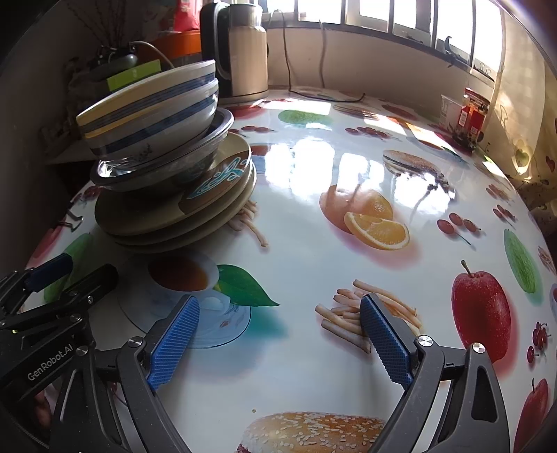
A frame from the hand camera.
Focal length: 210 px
| camera range to the spot at (399, 371) | 6.2 centimeters |
| closest between the spot at (355, 214) and the spot at (181, 227) | The spot at (181, 227) |
| depth order the spot at (311, 172) vs the spot at (260, 252) - farther | The spot at (311, 172) |
| the spot at (371, 322) z distance from camera | 9.4 centimeters |
